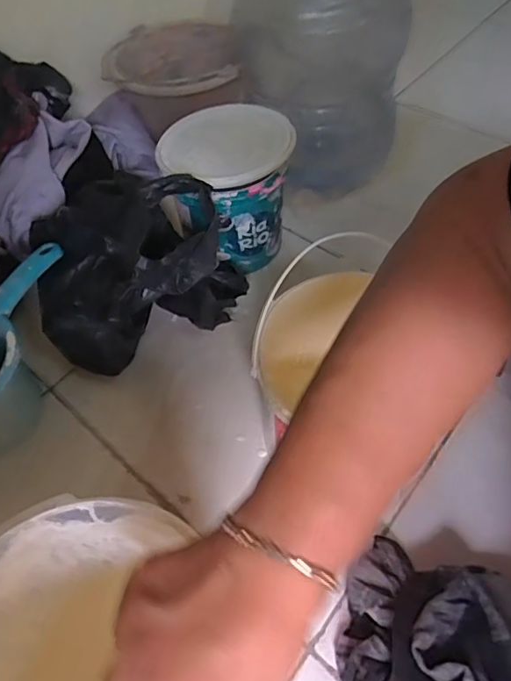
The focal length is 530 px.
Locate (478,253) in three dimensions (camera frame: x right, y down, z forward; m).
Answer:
(0.109, -0.044, 0.258)

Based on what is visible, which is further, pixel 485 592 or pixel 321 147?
pixel 321 147

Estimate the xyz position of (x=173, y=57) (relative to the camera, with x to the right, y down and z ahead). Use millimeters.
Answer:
(-149, -513, 890)

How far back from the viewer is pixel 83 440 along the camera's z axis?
0.608 m

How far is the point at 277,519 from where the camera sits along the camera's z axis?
0.255 meters

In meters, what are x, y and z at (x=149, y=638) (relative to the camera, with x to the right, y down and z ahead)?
(-0.048, 0.132, 0.256)

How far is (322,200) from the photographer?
0.780m

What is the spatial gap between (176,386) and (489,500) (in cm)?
34.8

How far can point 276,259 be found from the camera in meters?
0.736

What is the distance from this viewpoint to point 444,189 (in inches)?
11.35

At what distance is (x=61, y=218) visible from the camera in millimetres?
594

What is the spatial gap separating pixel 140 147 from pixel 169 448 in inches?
19.05

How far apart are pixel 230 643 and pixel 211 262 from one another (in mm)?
353

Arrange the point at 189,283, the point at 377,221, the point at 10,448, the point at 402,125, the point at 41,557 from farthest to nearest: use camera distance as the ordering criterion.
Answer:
the point at 402,125 → the point at 377,221 → the point at 10,448 → the point at 189,283 → the point at 41,557

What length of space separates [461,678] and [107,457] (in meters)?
0.377

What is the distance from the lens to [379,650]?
1.505 feet

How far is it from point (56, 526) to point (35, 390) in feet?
0.932

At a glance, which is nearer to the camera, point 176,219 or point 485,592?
point 485,592

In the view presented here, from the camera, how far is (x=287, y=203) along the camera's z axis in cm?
77.1

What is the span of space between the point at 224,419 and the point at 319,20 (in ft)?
1.575

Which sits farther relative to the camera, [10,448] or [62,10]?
[62,10]

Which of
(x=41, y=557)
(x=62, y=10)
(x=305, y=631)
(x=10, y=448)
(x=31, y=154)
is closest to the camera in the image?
(x=305, y=631)

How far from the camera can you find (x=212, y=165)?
61.3 centimetres
